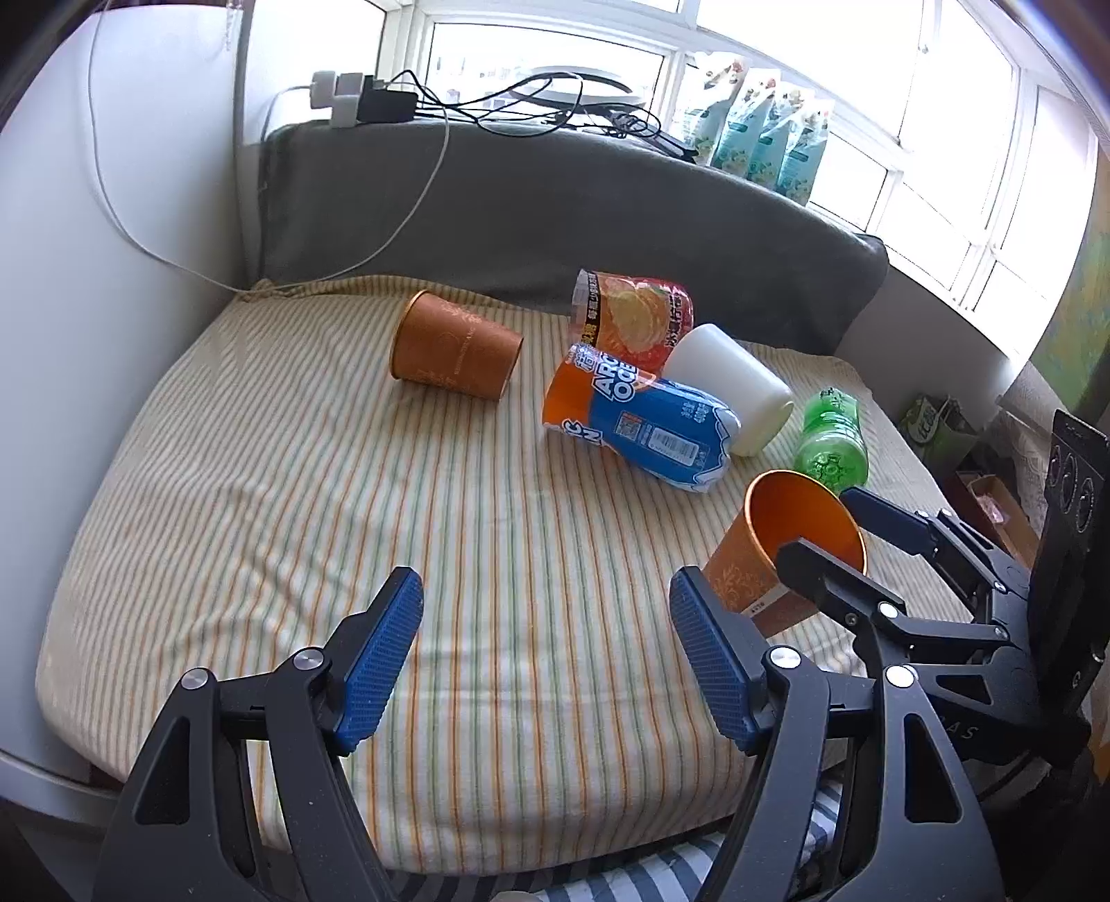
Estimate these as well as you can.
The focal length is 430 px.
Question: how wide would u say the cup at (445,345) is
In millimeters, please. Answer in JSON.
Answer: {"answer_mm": 58}

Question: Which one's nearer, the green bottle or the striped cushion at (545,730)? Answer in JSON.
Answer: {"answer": "striped cushion"}

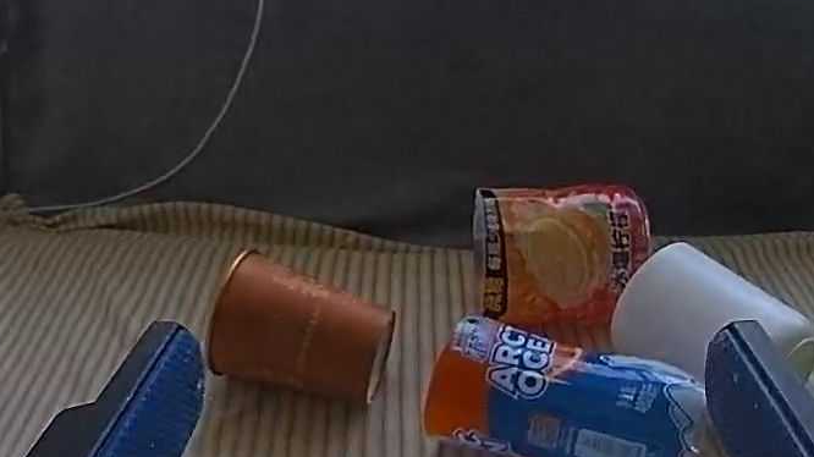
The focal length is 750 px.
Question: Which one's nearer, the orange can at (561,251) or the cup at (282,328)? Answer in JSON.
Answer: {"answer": "cup"}

